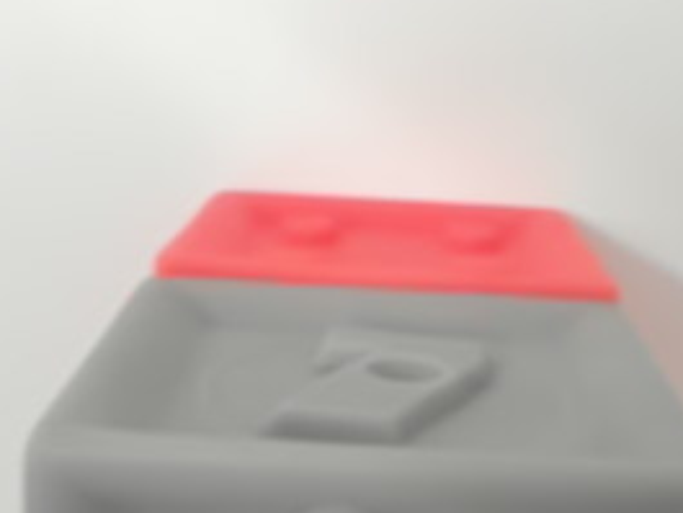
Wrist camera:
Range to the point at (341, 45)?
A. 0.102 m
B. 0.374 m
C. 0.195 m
C.
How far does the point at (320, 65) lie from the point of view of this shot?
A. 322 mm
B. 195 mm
B.
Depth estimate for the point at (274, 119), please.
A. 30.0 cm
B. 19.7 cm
B.
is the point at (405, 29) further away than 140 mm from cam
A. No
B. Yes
B.
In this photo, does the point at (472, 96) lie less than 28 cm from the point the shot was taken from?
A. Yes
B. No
A.
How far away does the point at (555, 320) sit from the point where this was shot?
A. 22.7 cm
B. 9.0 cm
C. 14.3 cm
C.
